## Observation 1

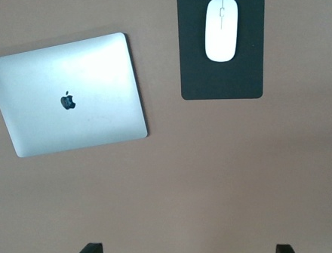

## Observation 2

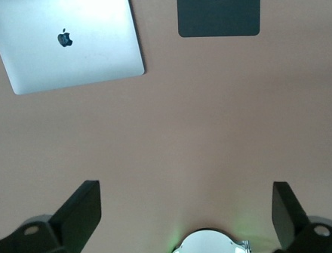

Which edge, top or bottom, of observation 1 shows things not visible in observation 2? Top.
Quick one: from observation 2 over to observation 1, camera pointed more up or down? Up.
